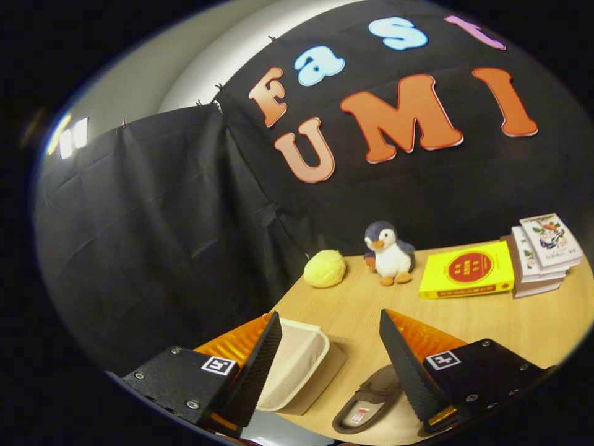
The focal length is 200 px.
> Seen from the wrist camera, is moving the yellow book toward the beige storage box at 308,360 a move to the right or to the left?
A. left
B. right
A
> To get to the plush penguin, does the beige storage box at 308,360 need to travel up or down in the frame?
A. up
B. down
A
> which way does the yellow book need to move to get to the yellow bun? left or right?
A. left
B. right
A
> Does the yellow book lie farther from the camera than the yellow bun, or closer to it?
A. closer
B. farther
A
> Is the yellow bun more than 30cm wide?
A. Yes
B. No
B
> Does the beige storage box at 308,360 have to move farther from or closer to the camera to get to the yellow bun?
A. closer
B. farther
B
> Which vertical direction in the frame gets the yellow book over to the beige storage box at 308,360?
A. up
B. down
B
